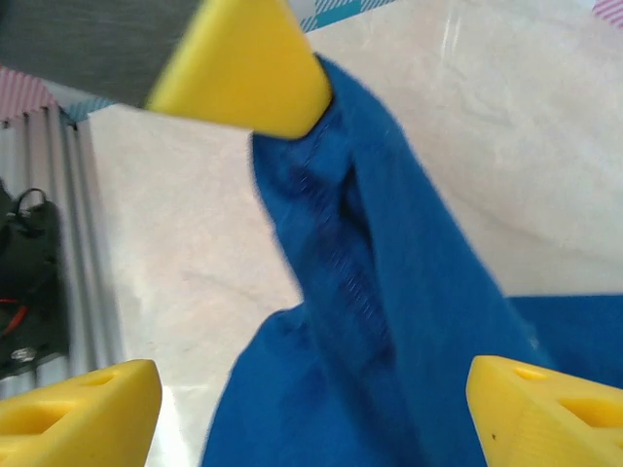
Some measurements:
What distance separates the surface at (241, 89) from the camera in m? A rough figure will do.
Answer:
0.08 m.
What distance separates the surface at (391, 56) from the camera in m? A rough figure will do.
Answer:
0.53 m.
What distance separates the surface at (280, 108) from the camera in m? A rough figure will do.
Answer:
0.09 m.
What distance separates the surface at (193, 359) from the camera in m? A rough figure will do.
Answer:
0.33 m.
